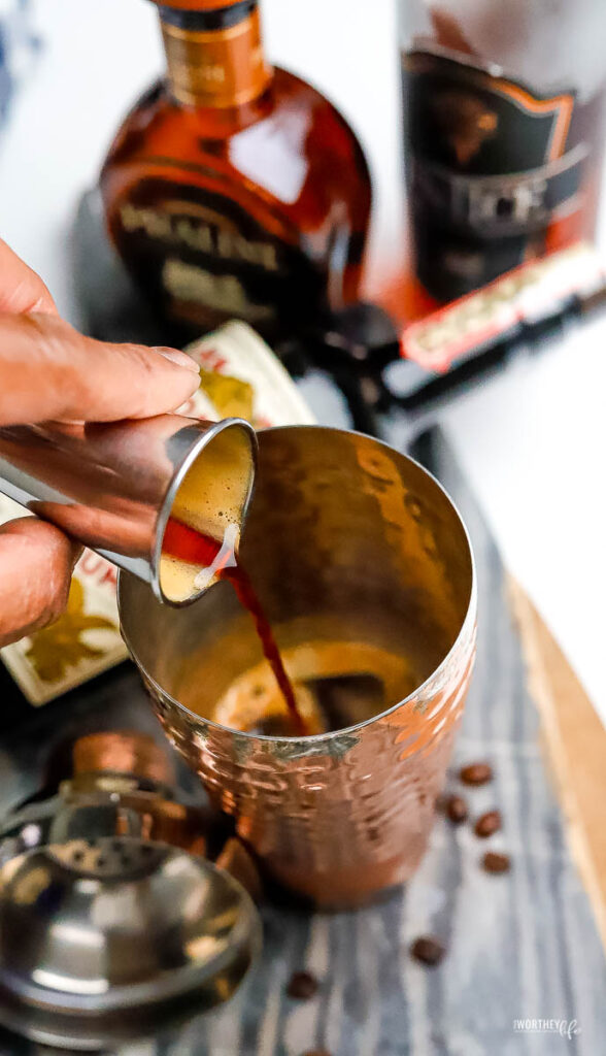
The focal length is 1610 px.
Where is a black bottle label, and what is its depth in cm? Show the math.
Position in the image: (484, 169)
Edge pixels: (482, 70), (484, 283)
Apparent span = sqrt((484 - 482)^2 + (283 - 70)^2) = 213 px
True span ≈ 6.9 cm
Distance = focal length * true span / apparent span = 1610 * 6.9 / 213 = 52.2 cm
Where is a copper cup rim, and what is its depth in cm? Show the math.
Position in the image: (393, 707)
Edge pixels: (193, 723), (463, 518)
Apparent span = sqrt((463 - 193)^2 + (723 - 518)^2) = 339 px
True span ≈ 8.3 cm
Distance = focal length * true span / apparent span = 1610 * 8.3 / 339 = 39.4 cm
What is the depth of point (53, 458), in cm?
37.8
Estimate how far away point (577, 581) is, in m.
0.562
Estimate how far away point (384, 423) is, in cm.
54.8
